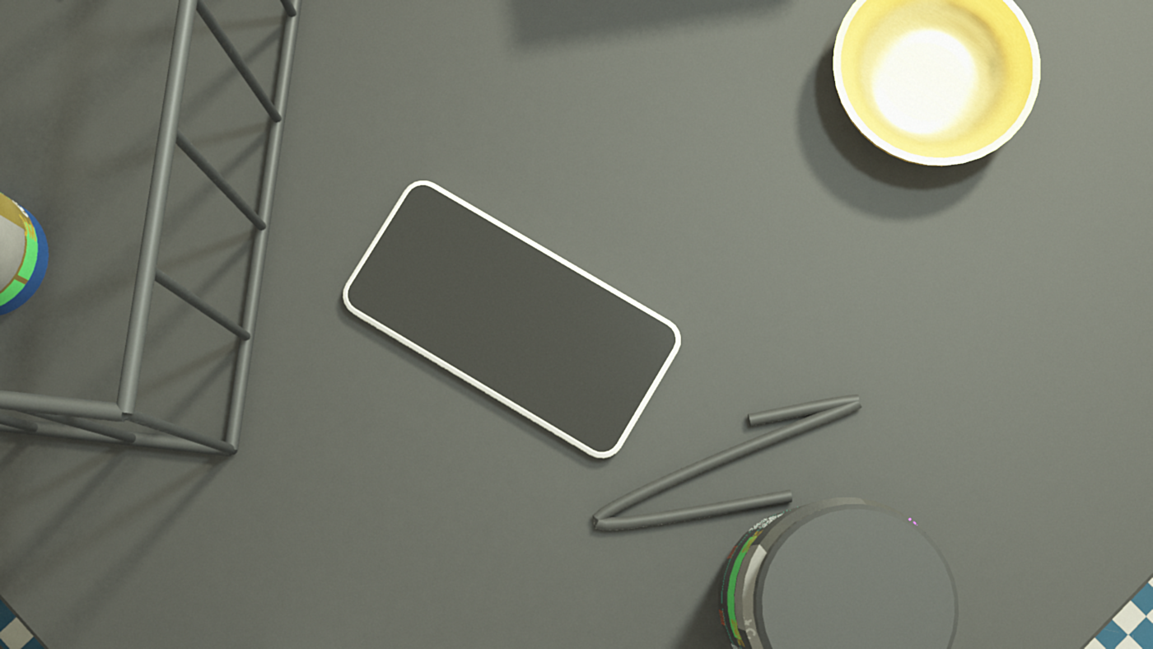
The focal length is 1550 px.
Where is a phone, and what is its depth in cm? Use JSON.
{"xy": [512, 319], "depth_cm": 71.3}
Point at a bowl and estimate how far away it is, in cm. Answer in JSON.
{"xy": [936, 76], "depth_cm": 73.4}
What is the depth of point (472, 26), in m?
0.74
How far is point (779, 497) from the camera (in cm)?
70.2
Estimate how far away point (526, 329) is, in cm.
71.2
